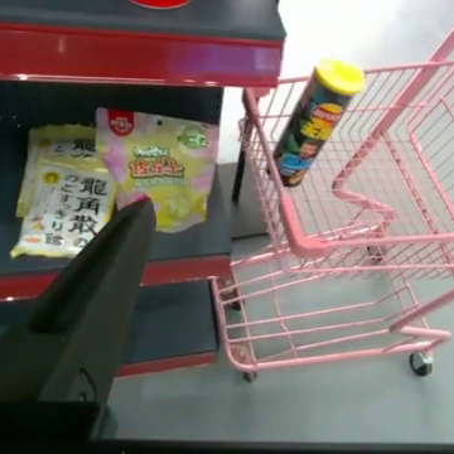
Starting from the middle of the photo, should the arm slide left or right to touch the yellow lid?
right
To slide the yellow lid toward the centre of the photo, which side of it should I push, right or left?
right
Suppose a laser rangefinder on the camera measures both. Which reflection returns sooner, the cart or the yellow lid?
the yellow lid
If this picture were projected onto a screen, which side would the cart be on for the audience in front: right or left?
right
